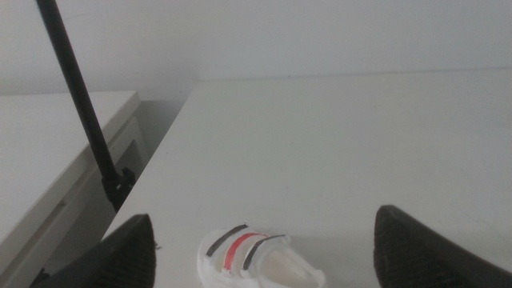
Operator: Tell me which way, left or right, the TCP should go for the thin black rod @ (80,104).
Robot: Left.
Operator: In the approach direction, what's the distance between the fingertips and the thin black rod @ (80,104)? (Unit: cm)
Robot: 31.7 cm.
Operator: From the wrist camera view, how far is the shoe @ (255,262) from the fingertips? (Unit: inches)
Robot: 5.4 in.
